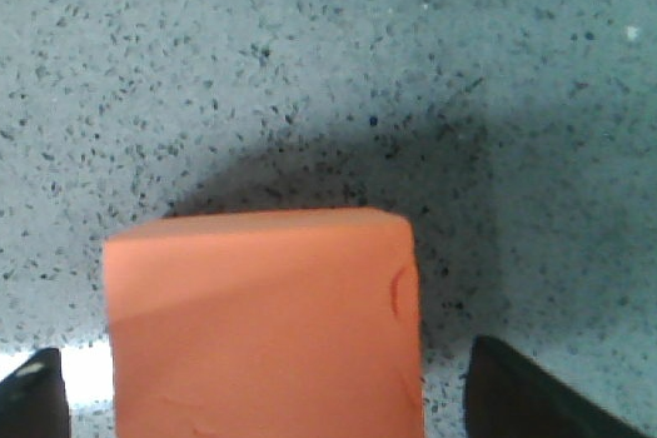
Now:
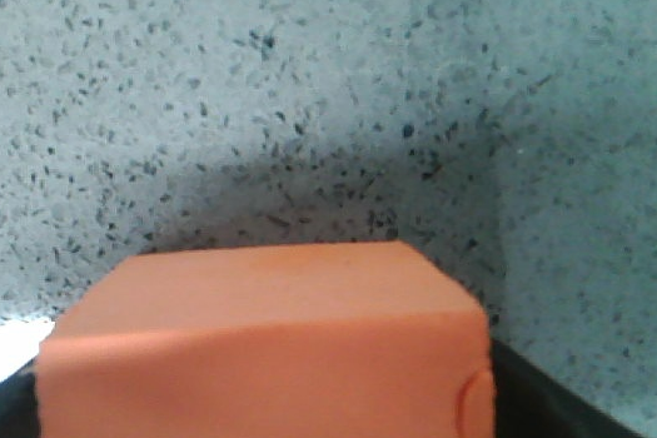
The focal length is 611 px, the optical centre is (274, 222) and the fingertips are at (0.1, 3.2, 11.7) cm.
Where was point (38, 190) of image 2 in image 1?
[86, 167]
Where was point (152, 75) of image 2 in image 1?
[176, 78]
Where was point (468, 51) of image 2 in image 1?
[418, 60]
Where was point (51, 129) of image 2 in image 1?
[98, 119]
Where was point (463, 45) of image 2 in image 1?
[414, 55]
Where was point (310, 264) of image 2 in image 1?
[296, 216]
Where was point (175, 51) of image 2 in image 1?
[194, 60]
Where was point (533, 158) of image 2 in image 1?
[471, 142]
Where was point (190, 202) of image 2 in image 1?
[204, 176]
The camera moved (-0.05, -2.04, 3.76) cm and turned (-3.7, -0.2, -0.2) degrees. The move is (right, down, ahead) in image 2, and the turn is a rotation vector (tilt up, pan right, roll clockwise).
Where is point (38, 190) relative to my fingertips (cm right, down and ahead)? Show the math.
Match in image 1: (86, 167)
Lens distortion: small
Without the rotation = (86, 167) rotated by (3.7, 0.2, 0.2) degrees = (87, 126)
Parallax in y = 126 - 190 = -64 px
Pixels from centre = 126 - 222 = -96 px
Depth = (focal length * move down - pixels from centre * move ahead) / parallax = (611 * (-2.04) - (-96) * 3.76) / (-64) = (-1246.44 - (-360.96)) / (-64) = -885.48 / (-64) = 13.8 cm
Right of the camera = (x - centre x) * depth / focal length = (38 - 274) * 13.8 / 611 = -5.3 cm
Down from the camera = (y - centre y) * depth / focal length = (190 - 222) * 13.8 / 611 = -0.7 cm
Offset = (right, down, depth) - fingertips = (-5.3, -0.7, 13.8) - (0.1, 3.2, 11.7) = (-5.4, -3.9, 2.1) cm
Between the fingers? no
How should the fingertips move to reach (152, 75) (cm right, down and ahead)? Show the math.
Match in image 1: (176, 78)
Lens distortion: small
Without the rotation = (176, 78) rotated by (3.7, 0.2, 0.2) degrees = (177, 35)
Parallax in y = 35 - 75 = -40 px
Pixels from centre = 35 - 222 = -187 px
Depth = (focal length * move down - pixels from centre * move ahead) / parallax = (611 * (-2.04) - (-187) * 3.76) / (-40) = (-1246.44 - (-703.12)) / (-40) = -543.32 / (-40) = 13.6 cm
Right of the camera = (x - centre x) * depth / focal length = (152 - 274) * 13.6 / 611 = -2.7 cm
Down from the camera = (y - centre y) * depth / focal length = (75 - 222) * 13.6 / 611 = -3.3 cm
Offset = (right, down, depth) - fingertips = (-2.7, -3.3, 13.6) - (0.1, 3.2, 11.7) = (-2.8, -6.5, 1.9) cm
Between the fingers? no
